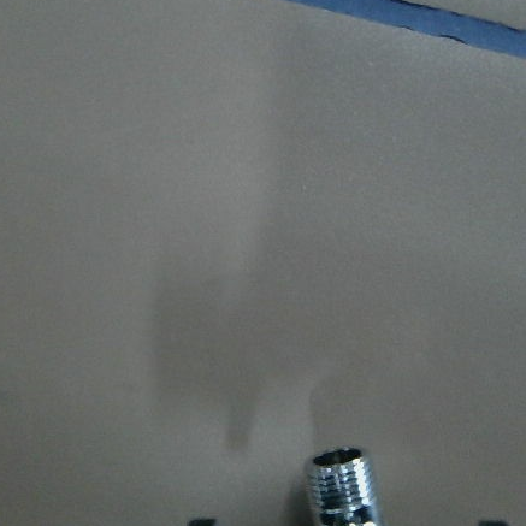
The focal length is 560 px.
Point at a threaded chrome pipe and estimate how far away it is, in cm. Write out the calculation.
Location: (340, 476)
Endpoints: (311, 497), (375, 486)
Apparent span = sqrt((375 - 311)**2 + (497 - 486)**2) = 65 px
Real span ~ 1.9 cm
Depth = focal length * real span / apparent span = 560 * 1.9 / 65 = 16.4 cm
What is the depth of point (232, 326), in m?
0.197
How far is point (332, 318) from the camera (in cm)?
19.5
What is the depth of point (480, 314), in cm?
19.2
